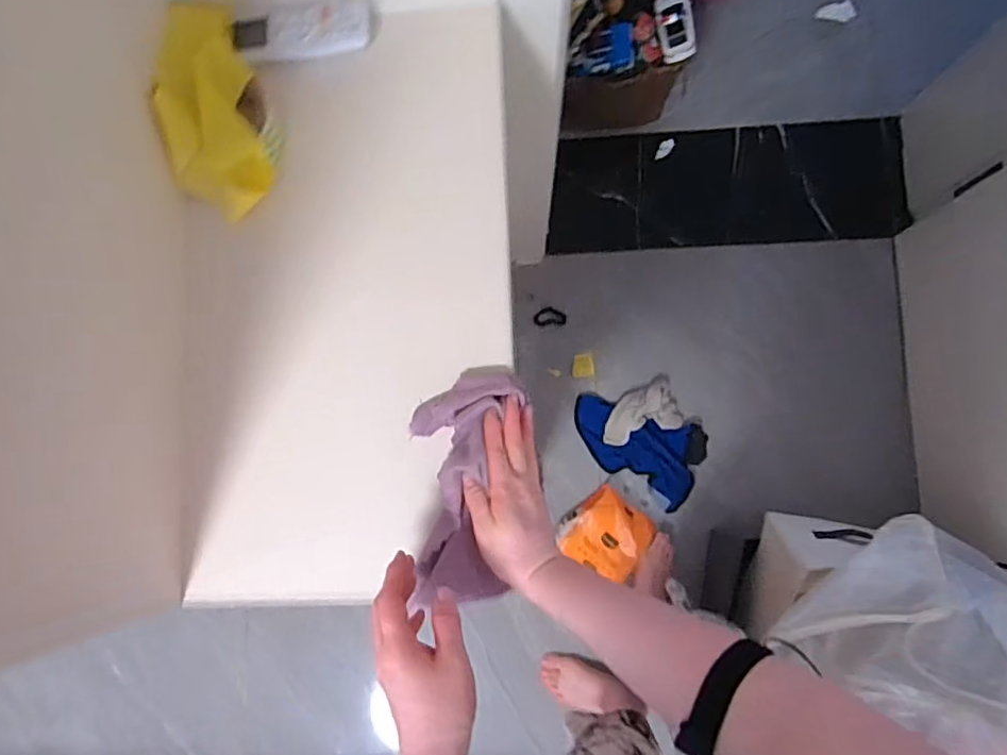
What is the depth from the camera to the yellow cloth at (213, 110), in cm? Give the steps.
Opposite edges: (183, 1), (236, 220)
Physical size across the line of sight ≈ 21.2 cm
Size in the image = √((236 − 183)² + (220 − 1)²) = 225 px
Focal length ≈ 610 px
Distance from the camera = focal length × physical size ÷ size in the image = 610 × 21.2 ÷ 225 = 57.5 cm
